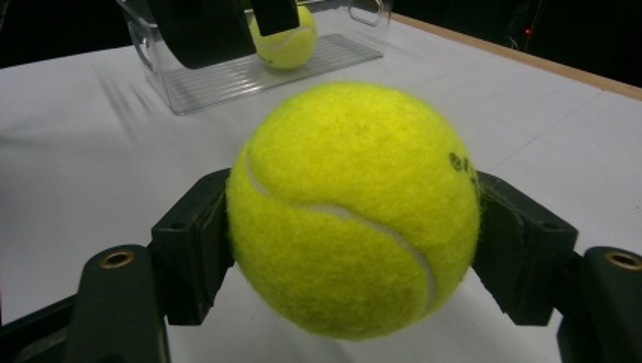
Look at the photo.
What depth would a depth sensor at the camera report for the surface at x=296, y=64? About 0.320 m
How far back from the lens is the surface at x=489, y=325? About 0.146 m
Not the pixel distance, the real one: how far is the surface at x=176, y=251 from the surface at x=188, y=83? About 0.236 m
Give me the direct distance from the surface at x=35, y=197 to the surface at x=296, y=64. About 0.229 m
The surface at x=176, y=251 — depth? About 0.065 m
